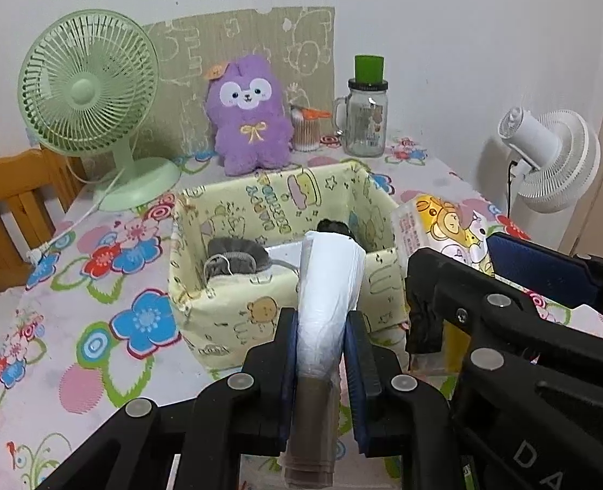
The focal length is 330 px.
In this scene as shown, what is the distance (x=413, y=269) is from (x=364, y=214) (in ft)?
0.742

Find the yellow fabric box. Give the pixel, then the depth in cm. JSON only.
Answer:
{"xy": [227, 324], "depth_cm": 21.7}

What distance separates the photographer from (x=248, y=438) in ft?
0.211

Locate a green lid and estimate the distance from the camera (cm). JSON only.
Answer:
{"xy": [369, 69], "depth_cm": 49.8}

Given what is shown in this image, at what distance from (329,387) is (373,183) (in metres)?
0.247

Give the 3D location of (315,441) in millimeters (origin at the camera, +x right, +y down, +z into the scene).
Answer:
(4, 63, 93)

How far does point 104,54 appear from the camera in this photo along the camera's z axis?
31.9 cm

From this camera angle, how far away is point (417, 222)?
0.408 feet

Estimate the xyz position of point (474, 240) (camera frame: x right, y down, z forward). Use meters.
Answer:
(0.075, -0.002, 0.130)

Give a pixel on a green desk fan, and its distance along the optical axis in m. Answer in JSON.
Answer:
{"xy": [89, 98], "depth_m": 0.335}

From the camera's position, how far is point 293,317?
111 millimetres

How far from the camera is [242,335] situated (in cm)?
22.8

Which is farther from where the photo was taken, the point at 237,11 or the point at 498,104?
the point at 498,104

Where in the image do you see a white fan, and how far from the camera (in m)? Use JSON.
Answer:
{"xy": [551, 156], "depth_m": 0.610}

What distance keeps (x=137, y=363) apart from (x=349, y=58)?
0.641m

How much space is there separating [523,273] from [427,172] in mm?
461

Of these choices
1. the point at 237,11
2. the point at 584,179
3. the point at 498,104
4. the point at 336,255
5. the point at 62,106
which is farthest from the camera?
the point at 498,104

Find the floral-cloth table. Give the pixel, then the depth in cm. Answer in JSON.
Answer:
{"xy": [96, 287], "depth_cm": 34.8}

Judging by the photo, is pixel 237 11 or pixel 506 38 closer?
pixel 237 11

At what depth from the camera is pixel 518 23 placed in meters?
0.583

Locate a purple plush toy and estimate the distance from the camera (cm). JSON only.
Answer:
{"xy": [248, 114], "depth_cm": 51.6}

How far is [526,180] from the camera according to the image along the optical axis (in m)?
0.682

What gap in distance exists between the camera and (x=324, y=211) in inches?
14.45
